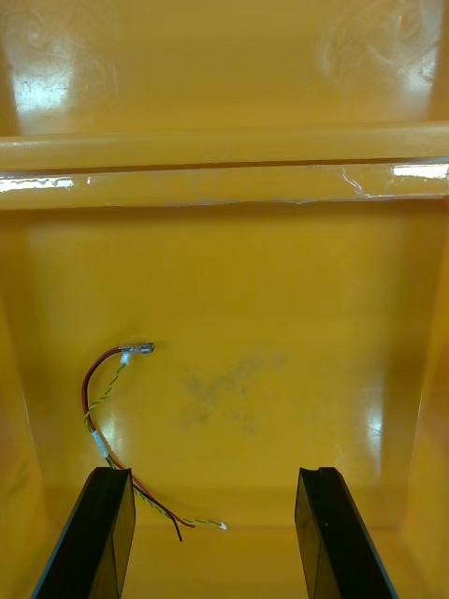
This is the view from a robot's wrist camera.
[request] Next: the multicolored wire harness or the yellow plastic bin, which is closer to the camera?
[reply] The yellow plastic bin, by the look of it.
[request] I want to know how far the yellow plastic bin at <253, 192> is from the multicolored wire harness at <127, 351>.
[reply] 152 mm
